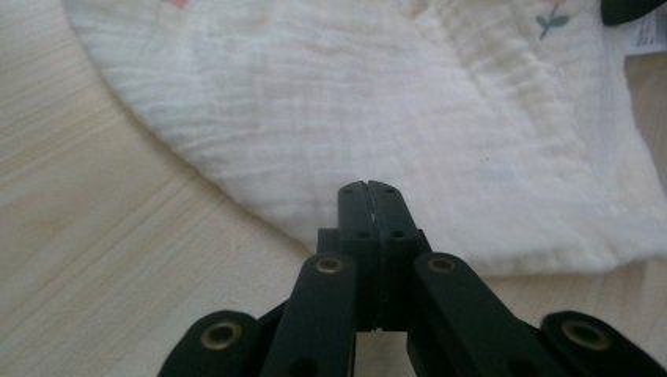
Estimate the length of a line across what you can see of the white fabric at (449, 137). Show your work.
True size: about 20.3 cm
Edge pixels: (159, 137), (639, 137)
Apparent size = 639 - 159 = 480 px
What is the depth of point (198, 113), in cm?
11.4
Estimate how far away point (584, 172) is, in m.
0.126
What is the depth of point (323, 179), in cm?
10.6
